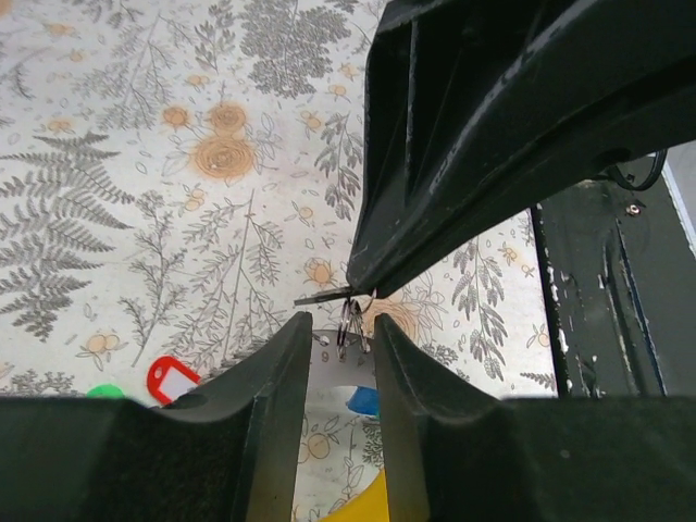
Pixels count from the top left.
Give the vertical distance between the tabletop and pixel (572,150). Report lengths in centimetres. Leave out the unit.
17.8
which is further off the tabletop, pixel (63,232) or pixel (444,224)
pixel (444,224)
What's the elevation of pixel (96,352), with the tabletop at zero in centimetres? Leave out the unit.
0.0
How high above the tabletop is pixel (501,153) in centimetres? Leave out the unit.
17.5
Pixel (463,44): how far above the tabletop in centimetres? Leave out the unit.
17.6
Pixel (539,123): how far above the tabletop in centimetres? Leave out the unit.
18.4
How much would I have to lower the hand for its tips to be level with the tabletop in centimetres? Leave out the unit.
10.0
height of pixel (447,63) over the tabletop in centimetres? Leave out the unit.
17.2
